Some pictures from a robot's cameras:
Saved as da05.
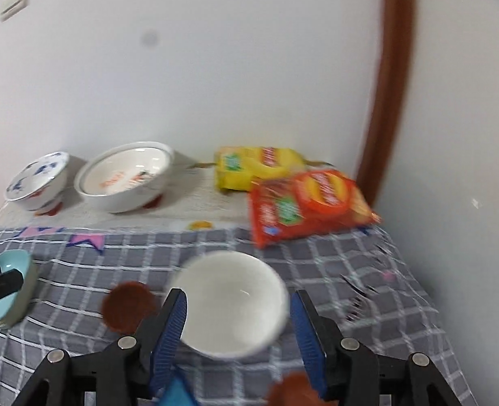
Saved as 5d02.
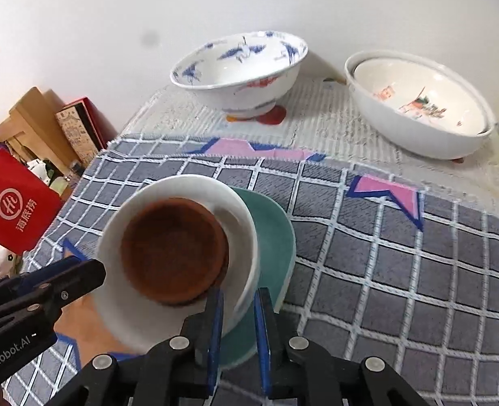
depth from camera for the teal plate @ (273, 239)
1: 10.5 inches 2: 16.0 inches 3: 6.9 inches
3
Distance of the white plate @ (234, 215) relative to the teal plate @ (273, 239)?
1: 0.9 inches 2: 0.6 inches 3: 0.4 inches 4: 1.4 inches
4
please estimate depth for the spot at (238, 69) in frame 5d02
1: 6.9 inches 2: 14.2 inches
2
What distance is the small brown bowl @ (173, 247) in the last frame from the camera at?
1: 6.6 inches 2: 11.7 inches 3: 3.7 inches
1
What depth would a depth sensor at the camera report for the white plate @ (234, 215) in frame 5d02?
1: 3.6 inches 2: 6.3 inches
2
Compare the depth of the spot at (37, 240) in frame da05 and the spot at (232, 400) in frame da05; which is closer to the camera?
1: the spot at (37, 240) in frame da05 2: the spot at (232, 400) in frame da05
2
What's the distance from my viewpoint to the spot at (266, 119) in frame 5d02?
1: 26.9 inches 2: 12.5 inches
2
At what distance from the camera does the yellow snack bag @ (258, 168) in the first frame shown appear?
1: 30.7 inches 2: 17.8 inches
2
